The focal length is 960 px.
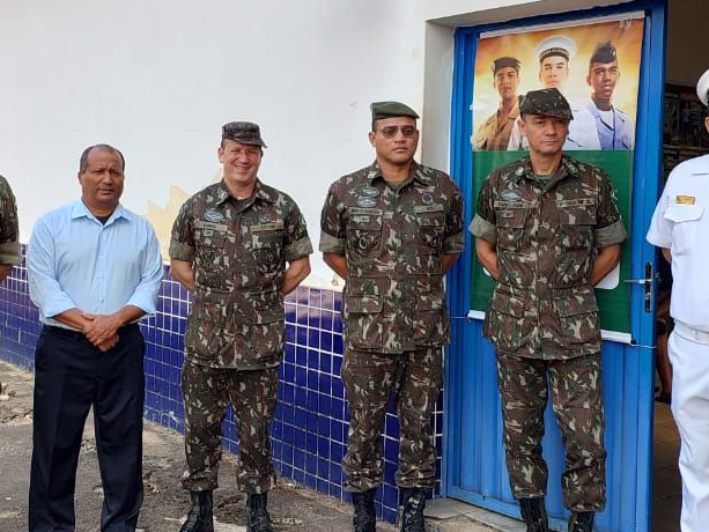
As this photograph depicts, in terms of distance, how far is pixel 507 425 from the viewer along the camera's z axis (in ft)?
13.6

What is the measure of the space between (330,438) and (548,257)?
177cm

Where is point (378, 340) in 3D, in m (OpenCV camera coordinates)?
(0.10, 0.32, 4.18)

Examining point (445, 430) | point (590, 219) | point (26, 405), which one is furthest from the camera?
point (26, 405)

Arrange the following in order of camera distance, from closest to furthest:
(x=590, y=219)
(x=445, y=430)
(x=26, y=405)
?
(x=590, y=219), (x=445, y=430), (x=26, y=405)

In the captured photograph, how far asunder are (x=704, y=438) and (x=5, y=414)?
16.3ft

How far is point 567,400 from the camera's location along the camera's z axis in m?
3.96

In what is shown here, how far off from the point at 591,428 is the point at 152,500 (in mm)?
2405

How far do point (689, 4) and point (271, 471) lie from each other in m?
3.79

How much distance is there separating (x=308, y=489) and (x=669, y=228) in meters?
2.53

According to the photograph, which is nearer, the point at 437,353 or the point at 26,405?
the point at 437,353

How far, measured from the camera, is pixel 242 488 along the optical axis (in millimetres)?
4477

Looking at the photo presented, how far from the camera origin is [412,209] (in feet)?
13.7

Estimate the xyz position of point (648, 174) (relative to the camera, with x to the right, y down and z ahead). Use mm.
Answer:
(1215, -385, 4051)

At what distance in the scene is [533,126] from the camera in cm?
395

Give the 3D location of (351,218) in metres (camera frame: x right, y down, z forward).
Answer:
(-0.02, -0.22, 4.28)

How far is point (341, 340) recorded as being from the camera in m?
4.98

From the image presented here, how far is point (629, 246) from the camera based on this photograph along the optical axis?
413 cm

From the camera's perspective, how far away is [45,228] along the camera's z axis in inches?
161

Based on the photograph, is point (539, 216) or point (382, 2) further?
point (382, 2)

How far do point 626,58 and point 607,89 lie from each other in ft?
0.49

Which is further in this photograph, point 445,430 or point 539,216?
point 445,430

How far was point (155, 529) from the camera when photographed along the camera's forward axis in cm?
468
